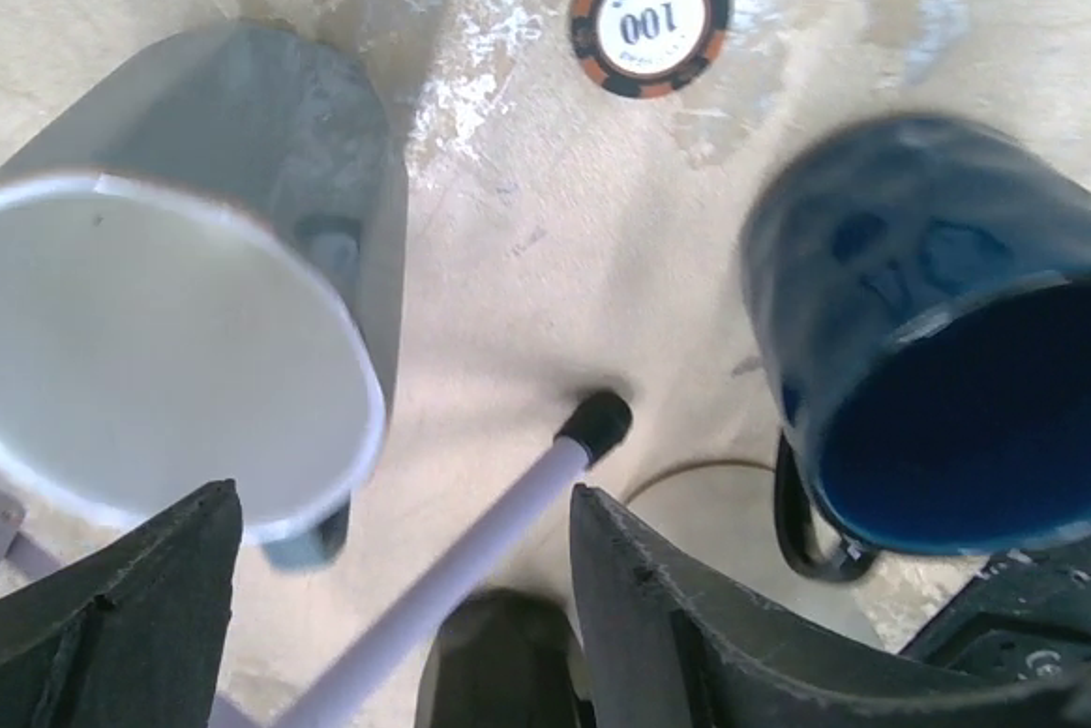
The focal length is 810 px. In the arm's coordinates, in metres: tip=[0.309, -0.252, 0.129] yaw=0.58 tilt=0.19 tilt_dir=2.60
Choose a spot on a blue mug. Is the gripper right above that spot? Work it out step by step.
Blue mug: at (971, 342)
Where the gripper would land: (452, 204)
Gap right in the image ≈ 0.154 m
Gap up in the image ≈ -0.027 m
Image right, in the arm's axes = (cos(yaw), sin(yaw)) = (cos(0.58), sin(0.58)) = (0.836, 0.548)
Image up, in the arm's axes = (-sin(yaw), cos(yaw)) = (-0.548, 0.836)
Move = gap right × image right + gap up × image up = 0.154 × (0.836, 0.548) + (-0.027) × (-0.548, 0.836) = (0.144, 0.062) m
Goal = tip + move = (0.309, -0.252) + (0.144, 0.062) = (0.453, -0.190) m
Distance to move = √(0.144² + 0.062²) = 0.157 m
Lined up (within 0.02 m)? 0.157 ≥ 0.02, so no
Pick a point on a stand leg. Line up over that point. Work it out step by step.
Stand leg: at (465, 548)
Where the gripper would land: (452, 204)
Gap right in the image ≈ 0.010 m
Gap up in the image ≈ -0.080 m
Image right, in the arm's axes = (cos(yaw), sin(yaw)) = (cos(0.58), sin(0.58)) = (0.836, 0.548)
Image up, in the arm's axes = (-sin(yaw), cos(yaw)) = (-0.548, 0.836)
Move = gap right × image right + gap up × image up = 0.010 × (0.836, 0.548) + (-0.080) × (-0.548, 0.836) = (0.052, -0.061) m
Goal = tip + move = (0.309, -0.252) + (0.052, -0.061) = (0.361, -0.313) m
Distance to move = √(0.052² + (-0.061)²) = 0.080 m
Lined up already (within 0.02 m)? 0.080 ≥ 0.02, so no
